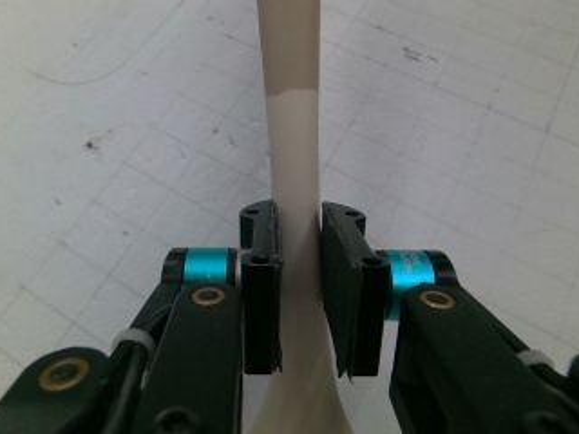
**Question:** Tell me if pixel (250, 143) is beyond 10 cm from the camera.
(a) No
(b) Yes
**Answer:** b

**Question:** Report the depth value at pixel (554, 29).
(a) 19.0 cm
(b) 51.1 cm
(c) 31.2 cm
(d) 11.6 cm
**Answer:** a

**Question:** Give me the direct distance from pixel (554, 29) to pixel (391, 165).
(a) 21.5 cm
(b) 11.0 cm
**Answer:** b

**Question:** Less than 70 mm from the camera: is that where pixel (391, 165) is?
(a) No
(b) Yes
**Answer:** a

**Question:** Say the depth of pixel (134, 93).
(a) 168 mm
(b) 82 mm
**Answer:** a

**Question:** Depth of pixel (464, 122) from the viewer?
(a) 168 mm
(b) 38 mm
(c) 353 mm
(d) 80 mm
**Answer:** a

